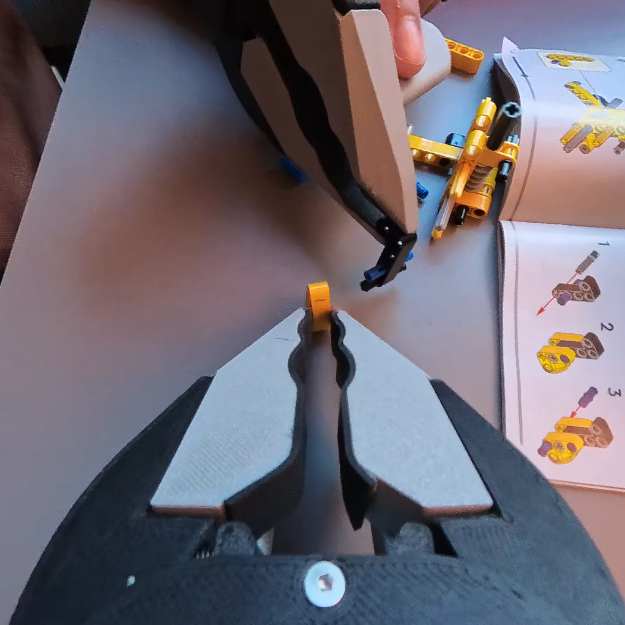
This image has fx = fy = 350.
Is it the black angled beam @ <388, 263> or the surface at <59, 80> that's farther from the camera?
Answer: the surface at <59, 80>
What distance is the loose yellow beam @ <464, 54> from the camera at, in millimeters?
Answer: ~208 mm
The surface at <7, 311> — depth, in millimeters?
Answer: ~174 mm
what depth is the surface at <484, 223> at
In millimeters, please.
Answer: ~178 mm
